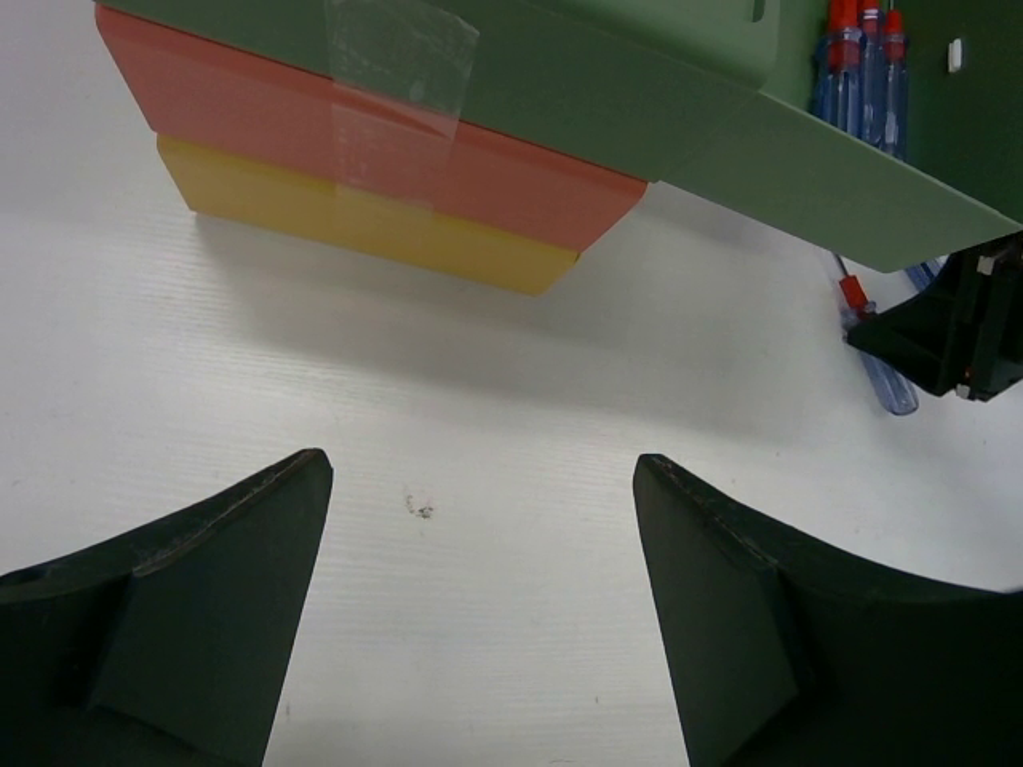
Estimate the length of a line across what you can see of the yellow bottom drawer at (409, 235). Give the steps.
Real size ≈ 19.2 cm
Edges: (168, 170), (558, 276)
Size in the image = √((558 - 168)² + (276 - 170)²) = 404 px
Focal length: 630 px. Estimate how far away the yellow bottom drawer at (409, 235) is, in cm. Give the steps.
Distance = focal length · real size / size in the image = 630 · 19.2 / 404 = 29.9 cm
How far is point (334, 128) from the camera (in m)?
0.226
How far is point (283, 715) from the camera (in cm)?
29.9
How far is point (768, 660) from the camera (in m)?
0.077
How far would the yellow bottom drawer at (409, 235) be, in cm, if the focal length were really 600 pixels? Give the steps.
Distance = focal length · real size / size in the image = 600 · 19.2 / 404 = 28.5 cm
